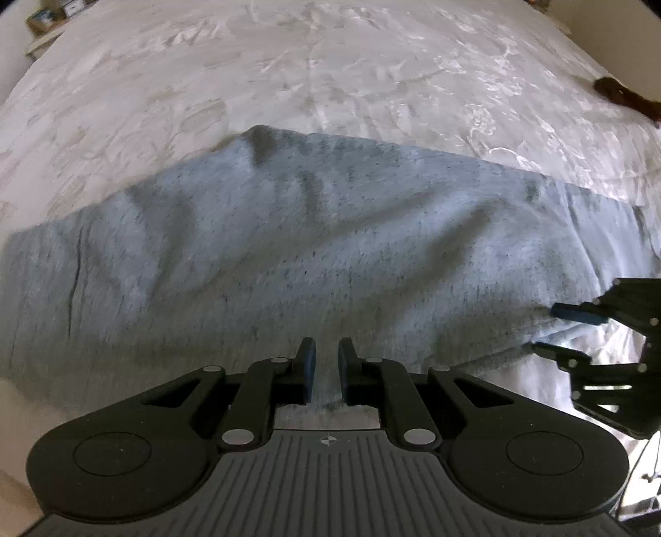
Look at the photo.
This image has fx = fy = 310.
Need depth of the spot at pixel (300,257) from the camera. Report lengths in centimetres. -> 21.0 centimetres
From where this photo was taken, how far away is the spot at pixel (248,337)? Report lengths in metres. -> 0.185 metres
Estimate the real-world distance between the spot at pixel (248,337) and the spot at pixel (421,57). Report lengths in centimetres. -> 42.5 centimetres
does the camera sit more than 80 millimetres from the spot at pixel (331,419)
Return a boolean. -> True
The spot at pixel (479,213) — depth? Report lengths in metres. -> 0.239 metres
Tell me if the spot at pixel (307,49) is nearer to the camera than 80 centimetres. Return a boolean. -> True
